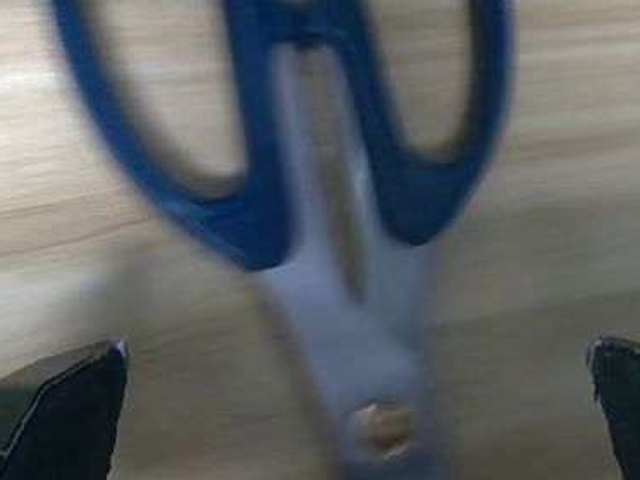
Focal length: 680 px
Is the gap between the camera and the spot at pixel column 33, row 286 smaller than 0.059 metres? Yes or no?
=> No
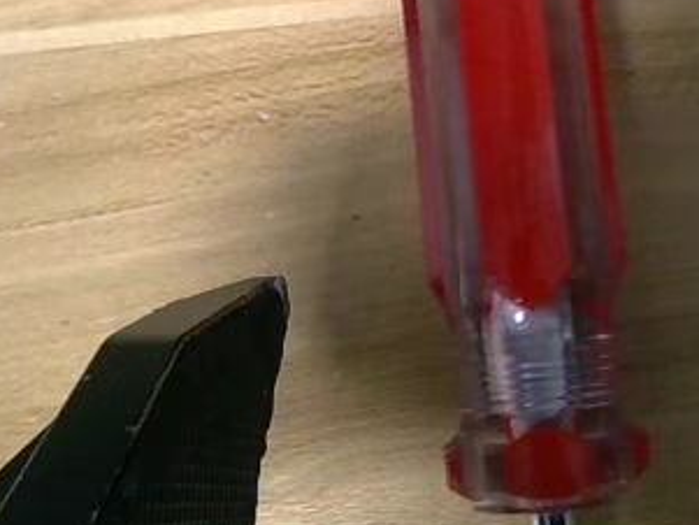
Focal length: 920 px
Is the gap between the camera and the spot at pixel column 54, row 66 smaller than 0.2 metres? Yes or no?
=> Yes
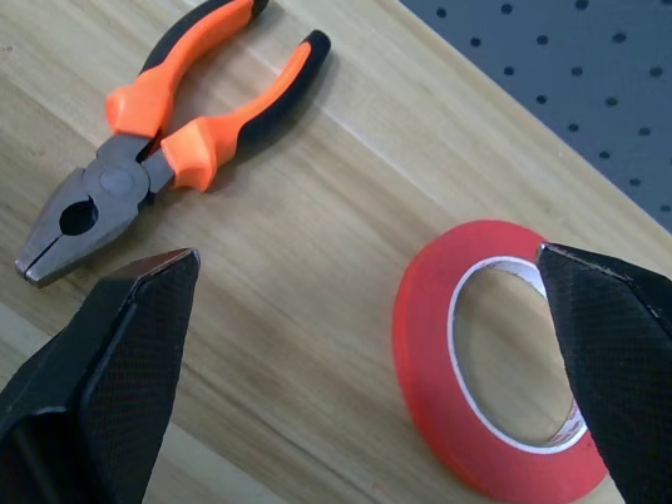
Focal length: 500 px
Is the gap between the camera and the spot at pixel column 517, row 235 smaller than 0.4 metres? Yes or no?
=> Yes
